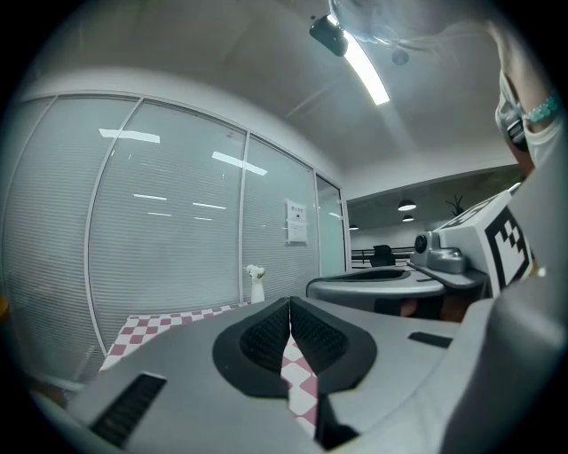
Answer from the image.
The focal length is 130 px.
- Which is the more faraway one, pixel (373, 304) or pixel (372, 158)?
= pixel (372, 158)
- what is distance of pixel (358, 142) to the camera
Use centimetres. Digits only.
= 233
- Compared with pixel (326, 118), is pixel (357, 191) farther from the camera?
= Yes
- distance camera pixel (252, 258)
Use centimetres. Digits only.
= 109
- Give me the range from the camera to pixel (264, 175). Use centimetres. Digits only.
= 129
